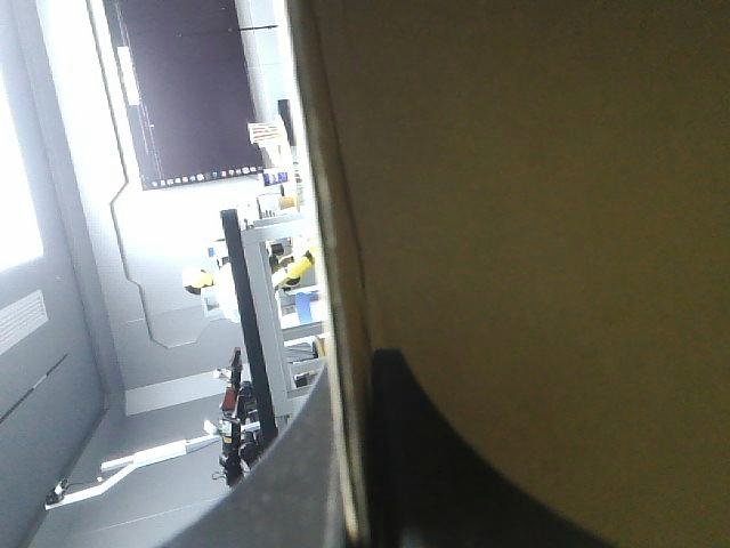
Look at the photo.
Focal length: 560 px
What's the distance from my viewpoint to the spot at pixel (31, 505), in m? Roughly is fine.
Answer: About 3.74 m
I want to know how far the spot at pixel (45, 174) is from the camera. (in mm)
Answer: About 4113 mm
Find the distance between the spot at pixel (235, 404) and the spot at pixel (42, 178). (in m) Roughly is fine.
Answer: About 2.93 m
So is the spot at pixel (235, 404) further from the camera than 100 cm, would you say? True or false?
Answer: True
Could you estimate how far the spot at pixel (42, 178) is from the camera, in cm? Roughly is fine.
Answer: About 408 cm
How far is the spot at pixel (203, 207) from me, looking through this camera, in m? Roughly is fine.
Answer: About 4.56 m
